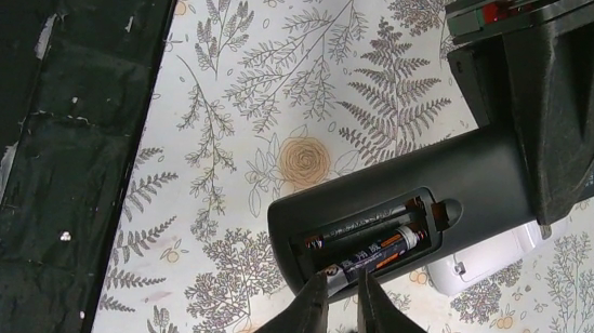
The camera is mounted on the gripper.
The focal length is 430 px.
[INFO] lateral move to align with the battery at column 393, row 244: 19 mm to the right
